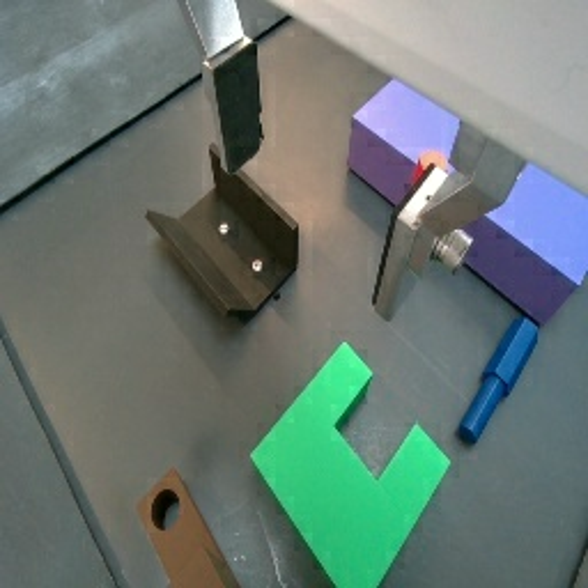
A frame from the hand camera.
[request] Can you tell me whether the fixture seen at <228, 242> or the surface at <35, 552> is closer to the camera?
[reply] surface at <35, 552>
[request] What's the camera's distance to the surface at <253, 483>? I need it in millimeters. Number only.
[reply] 272
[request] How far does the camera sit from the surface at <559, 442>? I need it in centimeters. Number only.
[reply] 28.3
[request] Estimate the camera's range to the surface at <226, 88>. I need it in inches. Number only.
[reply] 5.2
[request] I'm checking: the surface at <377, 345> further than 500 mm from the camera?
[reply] Nope
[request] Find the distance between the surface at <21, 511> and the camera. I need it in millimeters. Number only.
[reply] 236
